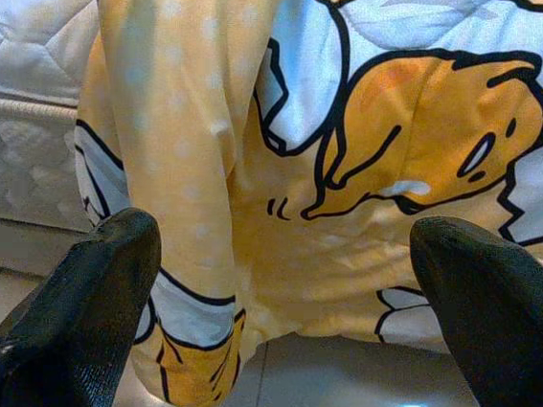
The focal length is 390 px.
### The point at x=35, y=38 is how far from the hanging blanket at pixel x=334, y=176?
roughly 25 cm

